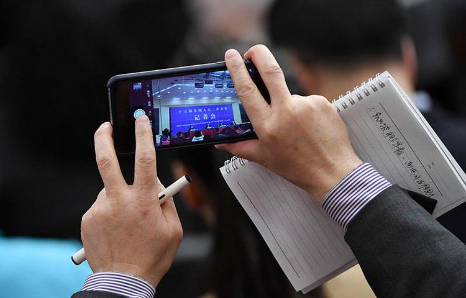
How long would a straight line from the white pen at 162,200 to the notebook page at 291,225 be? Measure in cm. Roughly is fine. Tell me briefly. Just about 13 cm.
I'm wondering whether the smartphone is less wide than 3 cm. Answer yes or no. No.
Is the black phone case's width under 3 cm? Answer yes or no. No.
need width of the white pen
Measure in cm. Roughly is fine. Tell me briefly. About 1 cm, judging by the image.
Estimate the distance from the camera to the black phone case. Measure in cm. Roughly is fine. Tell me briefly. Approximately 88 cm.
